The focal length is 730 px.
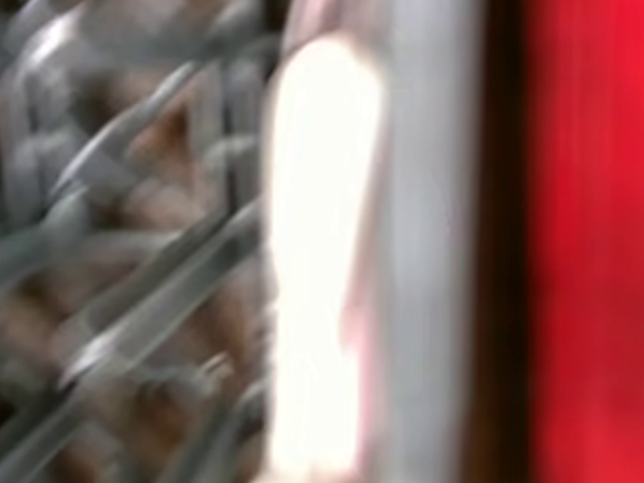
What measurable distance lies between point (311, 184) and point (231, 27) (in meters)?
0.053

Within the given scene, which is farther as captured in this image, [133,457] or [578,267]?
[133,457]

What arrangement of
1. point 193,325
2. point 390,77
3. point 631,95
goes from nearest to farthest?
point 390,77, point 631,95, point 193,325

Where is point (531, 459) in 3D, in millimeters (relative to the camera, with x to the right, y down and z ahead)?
(67, 70, 223)

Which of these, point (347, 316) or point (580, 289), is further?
point (580, 289)

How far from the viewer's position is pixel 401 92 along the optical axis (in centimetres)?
10.5

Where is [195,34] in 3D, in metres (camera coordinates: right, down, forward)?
(-0.030, -0.050, 0.185)

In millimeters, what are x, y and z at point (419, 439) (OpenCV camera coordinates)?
(16, 33, 118)

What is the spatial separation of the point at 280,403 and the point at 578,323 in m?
0.093

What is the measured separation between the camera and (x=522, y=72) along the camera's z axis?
0.194 metres

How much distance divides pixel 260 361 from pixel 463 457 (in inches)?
2.85

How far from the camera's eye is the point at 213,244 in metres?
0.184

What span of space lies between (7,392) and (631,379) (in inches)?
7.42

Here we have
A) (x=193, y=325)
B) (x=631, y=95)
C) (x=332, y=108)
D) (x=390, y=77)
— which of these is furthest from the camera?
(x=193, y=325)

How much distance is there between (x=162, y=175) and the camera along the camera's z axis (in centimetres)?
20.0

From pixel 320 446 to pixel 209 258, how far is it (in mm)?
54

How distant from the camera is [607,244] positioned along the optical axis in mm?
202

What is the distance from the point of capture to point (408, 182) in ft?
0.354

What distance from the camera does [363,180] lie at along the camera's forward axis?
0.155m

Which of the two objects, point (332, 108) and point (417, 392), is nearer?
point (417, 392)

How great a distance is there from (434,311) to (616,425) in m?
0.137

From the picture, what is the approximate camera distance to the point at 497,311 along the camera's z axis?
0.697ft

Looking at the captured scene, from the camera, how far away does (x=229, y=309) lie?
217mm
